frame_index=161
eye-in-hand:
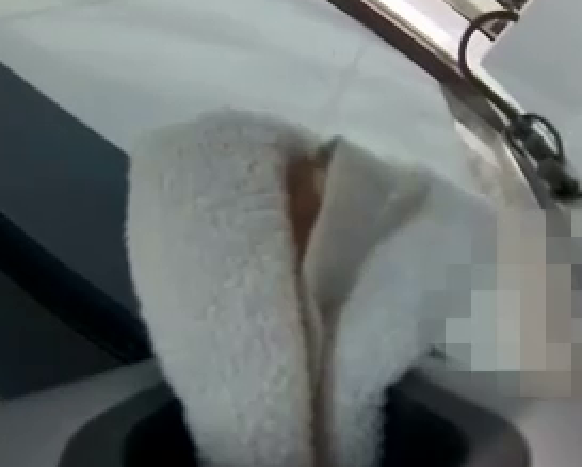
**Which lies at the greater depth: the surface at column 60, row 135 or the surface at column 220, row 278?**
The surface at column 60, row 135

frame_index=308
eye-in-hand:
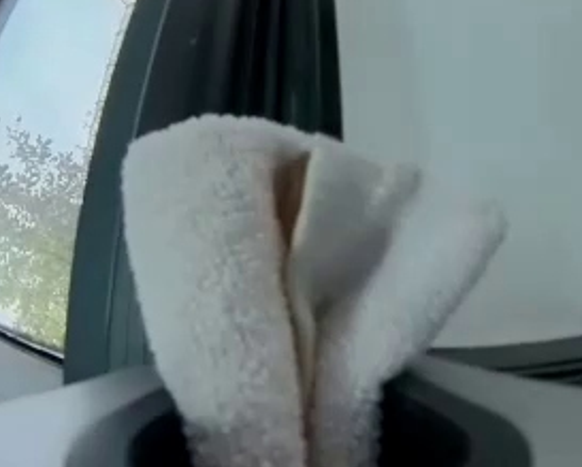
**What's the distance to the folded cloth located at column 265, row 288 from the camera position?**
Approx. 7.7 centimeters

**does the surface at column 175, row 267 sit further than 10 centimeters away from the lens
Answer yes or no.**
No

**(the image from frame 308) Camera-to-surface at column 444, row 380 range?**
Approx. 7.9 centimeters

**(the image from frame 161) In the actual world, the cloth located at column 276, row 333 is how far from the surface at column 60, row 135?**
Approx. 12.3 centimeters

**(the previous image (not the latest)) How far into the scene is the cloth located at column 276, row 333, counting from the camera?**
Approx. 7.4 centimeters

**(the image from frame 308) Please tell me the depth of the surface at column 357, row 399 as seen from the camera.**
Approx. 8.1 centimeters

